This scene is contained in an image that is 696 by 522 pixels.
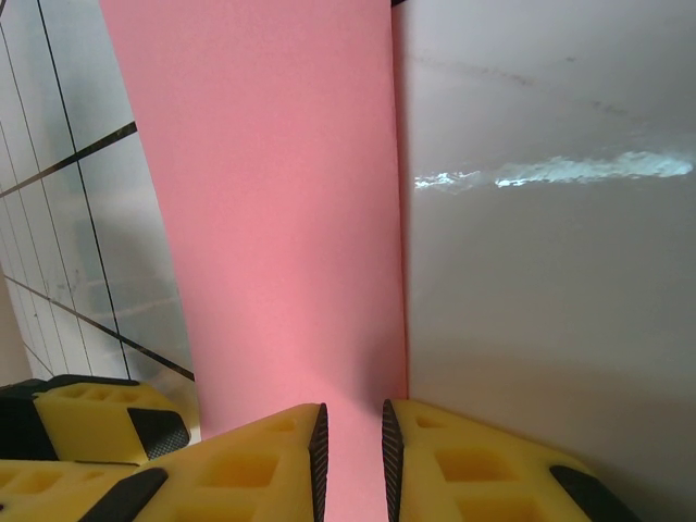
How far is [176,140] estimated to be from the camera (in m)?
0.134

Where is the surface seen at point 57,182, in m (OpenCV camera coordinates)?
(-0.180, -0.052, 0.264)

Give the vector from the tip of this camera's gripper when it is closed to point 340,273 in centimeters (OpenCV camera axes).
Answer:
(-0.4, -3.3, 0.1)

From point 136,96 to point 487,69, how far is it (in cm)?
13.0

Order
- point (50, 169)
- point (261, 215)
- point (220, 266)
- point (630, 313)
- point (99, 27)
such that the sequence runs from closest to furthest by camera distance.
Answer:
point (630, 313)
point (261, 215)
point (220, 266)
point (99, 27)
point (50, 169)

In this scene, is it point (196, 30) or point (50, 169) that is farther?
point (50, 169)

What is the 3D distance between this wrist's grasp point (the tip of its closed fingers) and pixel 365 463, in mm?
17

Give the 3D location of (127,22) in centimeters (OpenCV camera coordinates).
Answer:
(-7.2, -7.9, 13.9)

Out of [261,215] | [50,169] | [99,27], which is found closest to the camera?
[261,215]

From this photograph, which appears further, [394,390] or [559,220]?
[394,390]

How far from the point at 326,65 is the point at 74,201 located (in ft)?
0.736

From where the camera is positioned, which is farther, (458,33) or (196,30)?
(196,30)

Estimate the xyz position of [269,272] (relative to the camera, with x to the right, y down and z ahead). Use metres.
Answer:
(-0.021, 0.002, 0.113)

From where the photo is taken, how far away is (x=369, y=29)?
75 millimetres

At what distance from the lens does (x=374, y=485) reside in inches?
4.04

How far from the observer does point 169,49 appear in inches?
4.86

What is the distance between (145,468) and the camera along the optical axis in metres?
0.066

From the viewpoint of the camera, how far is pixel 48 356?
46.6 cm

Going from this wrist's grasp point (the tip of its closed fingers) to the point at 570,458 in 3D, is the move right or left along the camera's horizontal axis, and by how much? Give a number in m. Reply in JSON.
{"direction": "right", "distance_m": 0.032}

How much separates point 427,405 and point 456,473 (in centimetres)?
1.6

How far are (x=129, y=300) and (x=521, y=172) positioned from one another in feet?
0.670

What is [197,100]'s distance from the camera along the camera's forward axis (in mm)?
119

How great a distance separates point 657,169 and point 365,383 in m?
0.068

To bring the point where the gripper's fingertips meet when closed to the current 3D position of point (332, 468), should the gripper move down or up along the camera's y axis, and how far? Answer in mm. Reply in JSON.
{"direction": "down", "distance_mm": 20}

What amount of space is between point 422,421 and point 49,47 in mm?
253

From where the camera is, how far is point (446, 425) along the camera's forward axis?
0.077 m

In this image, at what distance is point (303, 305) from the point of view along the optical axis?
10.6 cm
